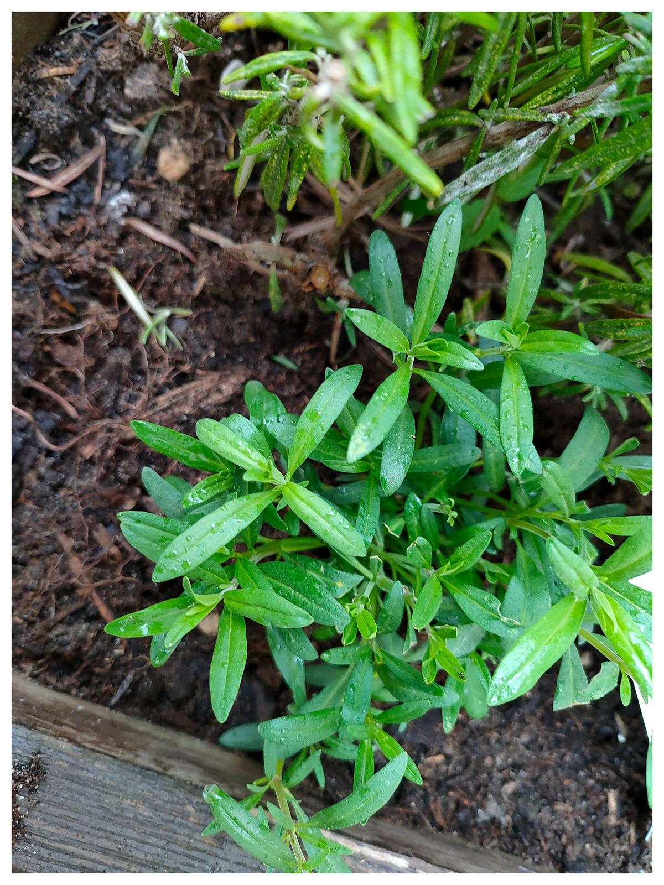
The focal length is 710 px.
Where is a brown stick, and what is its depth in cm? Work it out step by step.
Position in the image: (69, 172)
Endpoints: (29, 196), (103, 149)
Span in the image = sqrt((103 - 29)**2 + (196 - 149)**2) = 88 px
Physical span ~ 2.5 cm
Distance = focal length * physical span / span in the image = 710 * 2.5 / 88 = 20.2 cm
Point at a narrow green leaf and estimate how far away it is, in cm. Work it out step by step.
Position in the image: (437, 271)
Endpoints: (418, 343), (457, 200)
Span in the image = sqrt((457 - 418)**2 + (343 - 200)**2) = 148 px
Physical span ~ 3.2 cm
Distance = focal length * physical span / span in the image = 710 * 3.2 / 148 = 15.4 cm
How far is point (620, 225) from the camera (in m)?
0.247
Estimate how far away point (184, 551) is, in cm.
13.8
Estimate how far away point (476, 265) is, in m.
0.239
